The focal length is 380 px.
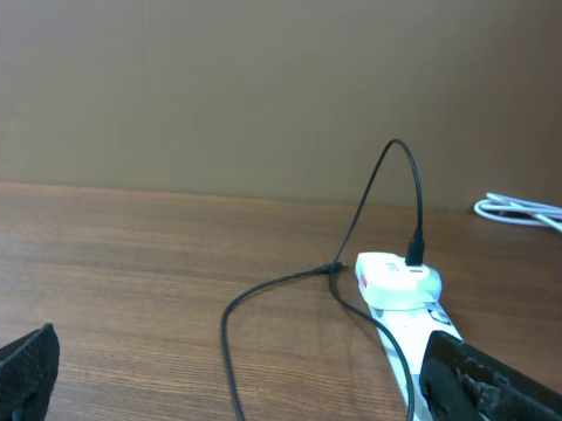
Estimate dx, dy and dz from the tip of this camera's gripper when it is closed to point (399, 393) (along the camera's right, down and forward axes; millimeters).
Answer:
(103, 110, 214)

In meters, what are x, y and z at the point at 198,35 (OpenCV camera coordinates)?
(-0.118, -0.249, 0.527)

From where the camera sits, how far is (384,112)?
0.573 m

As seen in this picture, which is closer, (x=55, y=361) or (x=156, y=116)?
(x=55, y=361)

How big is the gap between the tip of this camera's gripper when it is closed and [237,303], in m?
0.302

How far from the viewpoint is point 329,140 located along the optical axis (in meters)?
0.592

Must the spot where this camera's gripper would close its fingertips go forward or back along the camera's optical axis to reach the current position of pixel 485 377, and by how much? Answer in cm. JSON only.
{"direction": "back", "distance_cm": 1.8}

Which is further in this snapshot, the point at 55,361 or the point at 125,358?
the point at 125,358

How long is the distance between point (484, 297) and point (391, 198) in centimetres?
23.4

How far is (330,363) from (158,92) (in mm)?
449

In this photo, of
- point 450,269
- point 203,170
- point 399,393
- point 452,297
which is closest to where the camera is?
point 399,393

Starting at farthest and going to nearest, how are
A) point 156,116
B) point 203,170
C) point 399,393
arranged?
point 203,170 > point 156,116 > point 399,393

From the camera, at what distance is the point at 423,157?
0.603 meters

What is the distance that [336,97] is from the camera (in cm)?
56.4

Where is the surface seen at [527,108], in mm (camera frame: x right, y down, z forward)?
(344, -144, 569)

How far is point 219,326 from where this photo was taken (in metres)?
0.356

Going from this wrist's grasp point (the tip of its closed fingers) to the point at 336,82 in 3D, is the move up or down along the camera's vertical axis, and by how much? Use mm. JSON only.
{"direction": "up", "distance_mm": 219}

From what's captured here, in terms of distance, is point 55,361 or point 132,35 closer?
point 55,361

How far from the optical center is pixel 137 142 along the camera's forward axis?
596mm

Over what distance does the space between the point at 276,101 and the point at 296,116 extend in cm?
3.8

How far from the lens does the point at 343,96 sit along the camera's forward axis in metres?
0.563

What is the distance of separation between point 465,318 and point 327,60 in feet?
1.214

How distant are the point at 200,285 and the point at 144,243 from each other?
119 millimetres

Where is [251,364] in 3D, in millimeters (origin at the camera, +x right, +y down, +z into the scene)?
(-26, 130, 319)

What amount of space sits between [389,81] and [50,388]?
55.9 centimetres

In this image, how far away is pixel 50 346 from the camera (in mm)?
87

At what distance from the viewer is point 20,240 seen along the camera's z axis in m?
0.461
